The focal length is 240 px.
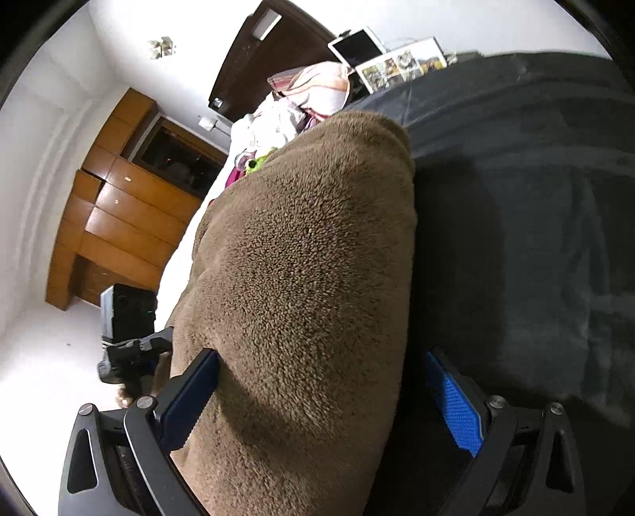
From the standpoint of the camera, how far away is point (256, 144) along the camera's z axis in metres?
1.15

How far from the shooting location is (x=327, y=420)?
0.08m

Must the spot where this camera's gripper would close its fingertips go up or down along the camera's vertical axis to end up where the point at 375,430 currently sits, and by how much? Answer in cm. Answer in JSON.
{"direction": "down", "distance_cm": 2.7}

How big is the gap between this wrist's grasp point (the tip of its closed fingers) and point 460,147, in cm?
16.7

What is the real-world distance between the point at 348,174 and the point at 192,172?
4.54 metres

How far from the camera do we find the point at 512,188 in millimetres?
101

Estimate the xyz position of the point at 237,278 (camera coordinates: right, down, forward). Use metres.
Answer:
(-0.038, -0.002, 0.109)

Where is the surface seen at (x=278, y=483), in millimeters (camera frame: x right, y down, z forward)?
(-17, 82, 74)

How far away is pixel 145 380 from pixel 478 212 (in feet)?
1.15

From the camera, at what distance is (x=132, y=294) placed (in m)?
0.25

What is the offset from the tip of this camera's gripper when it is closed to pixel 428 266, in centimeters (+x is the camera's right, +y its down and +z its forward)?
(6.2, -4.5, 0.3)

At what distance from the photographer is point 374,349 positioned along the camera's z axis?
0.10 meters

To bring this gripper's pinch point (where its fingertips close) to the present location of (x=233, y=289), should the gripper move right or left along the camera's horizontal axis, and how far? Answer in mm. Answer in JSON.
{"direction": "left", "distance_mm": 41}

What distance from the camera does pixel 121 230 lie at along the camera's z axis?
2338 millimetres

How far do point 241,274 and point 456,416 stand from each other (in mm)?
110

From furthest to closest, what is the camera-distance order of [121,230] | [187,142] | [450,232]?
[187,142] > [121,230] > [450,232]

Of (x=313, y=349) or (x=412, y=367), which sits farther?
(x=412, y=367)

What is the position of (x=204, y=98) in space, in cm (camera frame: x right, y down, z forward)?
(-109.2, -175.1, 165.6)

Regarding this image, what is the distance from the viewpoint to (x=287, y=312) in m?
0.10

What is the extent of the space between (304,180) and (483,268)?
0.10m

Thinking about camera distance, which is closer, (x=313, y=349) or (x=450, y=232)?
(x=313, y=349)

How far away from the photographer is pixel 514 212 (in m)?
0.10

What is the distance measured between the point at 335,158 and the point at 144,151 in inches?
157.15

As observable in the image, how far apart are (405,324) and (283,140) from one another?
1.19 meters

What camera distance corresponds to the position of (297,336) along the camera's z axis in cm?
9.1

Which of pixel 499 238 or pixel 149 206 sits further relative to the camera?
pixel 149 206

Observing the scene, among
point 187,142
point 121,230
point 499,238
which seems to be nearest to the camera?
point 499,238
